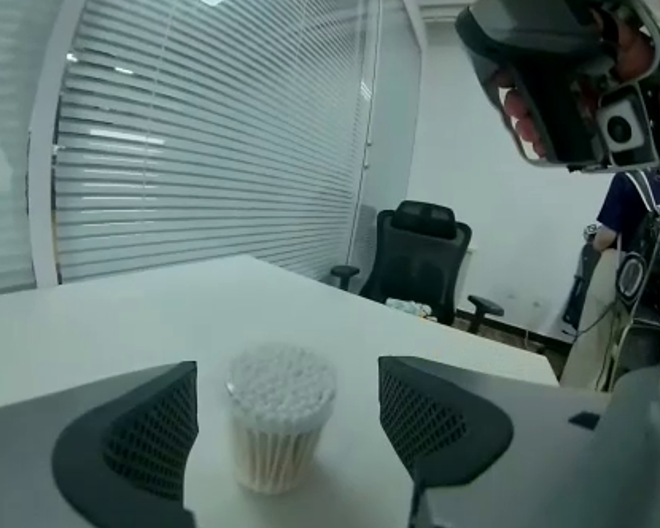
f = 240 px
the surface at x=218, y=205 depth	477 mm
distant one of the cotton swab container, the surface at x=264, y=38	The surface at x=264, y=38
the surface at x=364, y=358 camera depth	255 mm
